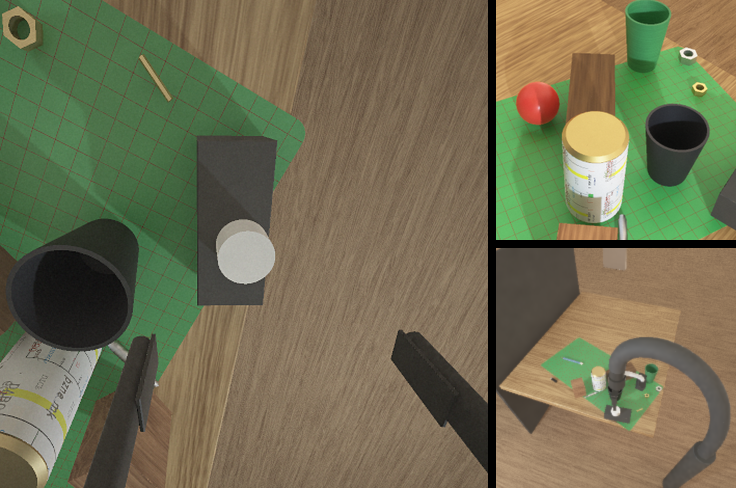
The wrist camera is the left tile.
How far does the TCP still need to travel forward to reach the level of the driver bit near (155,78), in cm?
14.7 centimeters
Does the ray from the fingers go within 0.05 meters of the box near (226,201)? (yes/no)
yes
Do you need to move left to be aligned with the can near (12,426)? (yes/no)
yes
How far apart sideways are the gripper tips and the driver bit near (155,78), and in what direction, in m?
0.060 meters to the left
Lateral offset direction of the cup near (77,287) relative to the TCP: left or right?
left
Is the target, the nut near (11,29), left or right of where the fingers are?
left
